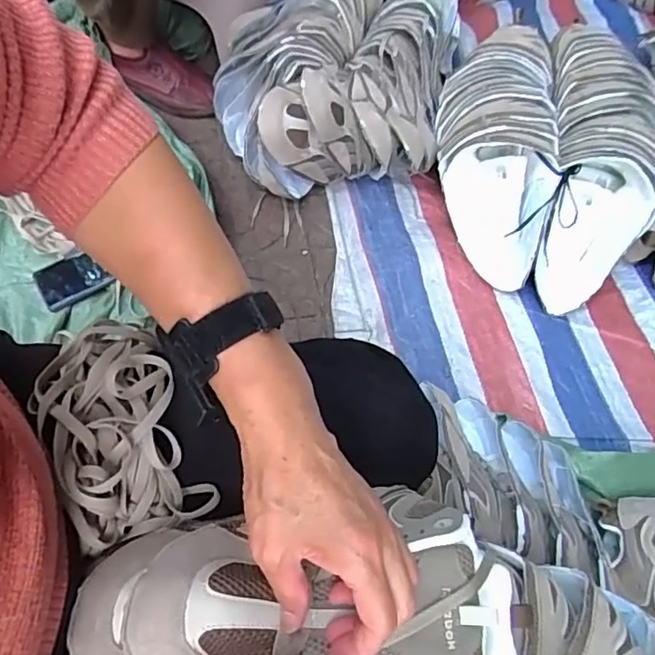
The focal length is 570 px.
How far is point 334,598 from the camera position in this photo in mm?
336

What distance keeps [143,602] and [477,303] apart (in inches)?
28.07

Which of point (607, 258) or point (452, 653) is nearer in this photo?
point (452, 653)

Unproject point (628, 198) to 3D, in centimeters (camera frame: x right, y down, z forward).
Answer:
(45.8, -19.7, 86.2)

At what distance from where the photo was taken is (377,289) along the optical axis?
0.890 metres

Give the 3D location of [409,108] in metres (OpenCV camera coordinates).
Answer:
(0.135, -0.361, 0.944)

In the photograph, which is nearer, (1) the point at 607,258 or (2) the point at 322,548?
(2) the point at 322,548

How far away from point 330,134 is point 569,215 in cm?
37.9

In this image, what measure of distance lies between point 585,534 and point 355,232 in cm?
56.2

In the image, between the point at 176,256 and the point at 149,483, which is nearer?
the point at 176,256

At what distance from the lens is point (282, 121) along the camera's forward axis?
861 millimetres

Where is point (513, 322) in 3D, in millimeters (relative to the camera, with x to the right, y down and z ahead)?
(292, -9, 891)

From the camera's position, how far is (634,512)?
2.171ft

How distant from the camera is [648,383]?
85.5 cm

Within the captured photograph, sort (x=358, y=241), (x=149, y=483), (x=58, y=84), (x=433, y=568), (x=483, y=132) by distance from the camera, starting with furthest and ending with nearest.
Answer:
(x=358, y=241) → (x=483, y=132) → (x=149, y=483) → (x=433, y=568) → (x=58, y=84)

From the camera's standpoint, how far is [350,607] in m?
0.334

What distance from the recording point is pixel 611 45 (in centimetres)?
88.3

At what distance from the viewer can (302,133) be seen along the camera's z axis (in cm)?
87.9

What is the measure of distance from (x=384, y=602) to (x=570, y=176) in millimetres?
749

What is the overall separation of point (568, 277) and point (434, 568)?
0.663m

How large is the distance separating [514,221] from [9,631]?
0.807m

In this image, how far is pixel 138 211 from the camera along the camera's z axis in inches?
11.87

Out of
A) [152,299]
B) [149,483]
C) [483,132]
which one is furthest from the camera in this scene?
[483,132]
